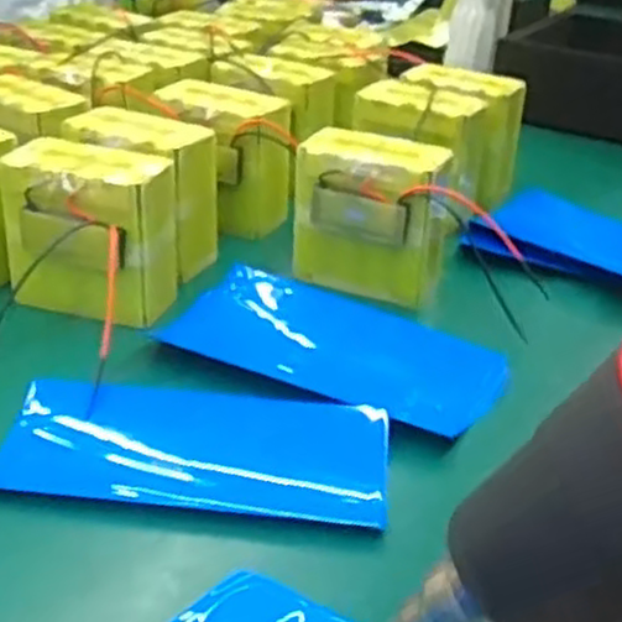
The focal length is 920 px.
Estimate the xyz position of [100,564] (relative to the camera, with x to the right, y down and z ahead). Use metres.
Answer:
(-0.148, 0.178, 0.645)

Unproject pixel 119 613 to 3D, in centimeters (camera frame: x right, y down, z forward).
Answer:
(-12.9, 20.3, 61.4)

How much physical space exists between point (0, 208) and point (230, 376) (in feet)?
0.894

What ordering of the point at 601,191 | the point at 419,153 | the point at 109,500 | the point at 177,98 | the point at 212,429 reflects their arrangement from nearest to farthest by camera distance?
the point at 109,500
the point at 212,429
the point at 419,153
the point at 177,98
the point at 601,191

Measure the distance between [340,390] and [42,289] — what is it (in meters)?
0.294

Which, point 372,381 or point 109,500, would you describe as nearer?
point 109,500

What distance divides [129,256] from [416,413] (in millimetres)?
290

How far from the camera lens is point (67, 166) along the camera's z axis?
82.7cm

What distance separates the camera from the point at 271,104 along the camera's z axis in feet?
3.364

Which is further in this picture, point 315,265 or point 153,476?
point 315,265

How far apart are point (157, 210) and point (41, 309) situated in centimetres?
14.4

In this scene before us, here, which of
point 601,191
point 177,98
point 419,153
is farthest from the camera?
point 601,191

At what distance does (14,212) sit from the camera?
85.1 centimetres

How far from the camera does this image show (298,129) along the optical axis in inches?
43.73

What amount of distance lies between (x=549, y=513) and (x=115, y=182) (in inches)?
25.29

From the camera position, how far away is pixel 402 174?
2.837 feet

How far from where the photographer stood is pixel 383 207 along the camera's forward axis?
2.888ft

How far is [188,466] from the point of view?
2.355 ft

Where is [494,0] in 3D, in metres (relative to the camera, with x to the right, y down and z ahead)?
(0.289, -0.490, 1.469)

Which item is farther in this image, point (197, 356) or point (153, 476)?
point (197, 356)

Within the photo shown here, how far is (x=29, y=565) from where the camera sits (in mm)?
637

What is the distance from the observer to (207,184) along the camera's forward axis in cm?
93.3

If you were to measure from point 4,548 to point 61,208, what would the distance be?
0.314 meters
